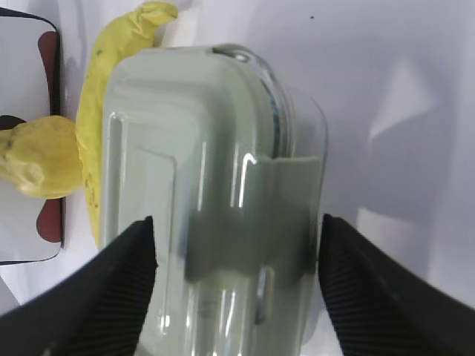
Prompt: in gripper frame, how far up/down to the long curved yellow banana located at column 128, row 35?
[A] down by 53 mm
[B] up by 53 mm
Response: [B]

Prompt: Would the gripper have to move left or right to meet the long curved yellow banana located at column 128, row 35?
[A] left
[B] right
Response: [A]

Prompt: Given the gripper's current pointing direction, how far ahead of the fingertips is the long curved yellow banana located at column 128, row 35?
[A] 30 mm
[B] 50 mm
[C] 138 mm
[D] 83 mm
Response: [C]

